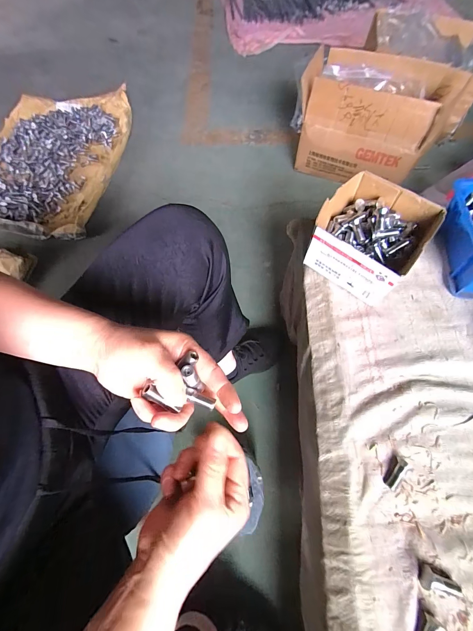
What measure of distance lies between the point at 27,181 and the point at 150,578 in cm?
125.0

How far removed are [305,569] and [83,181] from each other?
1226mm

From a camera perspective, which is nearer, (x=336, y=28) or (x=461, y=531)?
(x=461, y=531)

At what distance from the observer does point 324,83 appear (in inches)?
30.78

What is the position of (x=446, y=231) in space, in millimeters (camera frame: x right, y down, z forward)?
(344, -137, 461)

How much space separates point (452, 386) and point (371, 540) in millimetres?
216

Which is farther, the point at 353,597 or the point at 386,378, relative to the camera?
the point at 386,378

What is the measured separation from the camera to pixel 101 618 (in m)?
0.191

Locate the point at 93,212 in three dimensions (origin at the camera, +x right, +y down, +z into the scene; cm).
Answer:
(-44.7, -32.1, 88.4)

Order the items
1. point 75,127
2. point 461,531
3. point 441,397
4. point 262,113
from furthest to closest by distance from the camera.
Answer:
1. point 262,113
2. point 75,127
3. point 441,397
4. point 461,531

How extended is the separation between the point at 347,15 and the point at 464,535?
91.82 inches

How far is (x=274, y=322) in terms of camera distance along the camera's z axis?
0.735 meters

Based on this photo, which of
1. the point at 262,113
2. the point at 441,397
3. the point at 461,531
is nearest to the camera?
the point at 461,531

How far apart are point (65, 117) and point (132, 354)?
1385 millimetres

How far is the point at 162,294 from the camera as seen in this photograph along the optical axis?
35.5 cm

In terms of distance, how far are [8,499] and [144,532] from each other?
0.399 ft

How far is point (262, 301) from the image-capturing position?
0.778 metres

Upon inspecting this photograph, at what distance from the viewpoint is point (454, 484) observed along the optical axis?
1.064 feet

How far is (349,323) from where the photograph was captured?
412 mm

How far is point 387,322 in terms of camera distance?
0.412 meters

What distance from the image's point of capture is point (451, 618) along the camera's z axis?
0.906 feet

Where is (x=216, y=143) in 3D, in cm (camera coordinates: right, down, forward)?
(-8.0, -67.4, 110.9)

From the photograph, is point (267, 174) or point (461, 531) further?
point (267, 174)
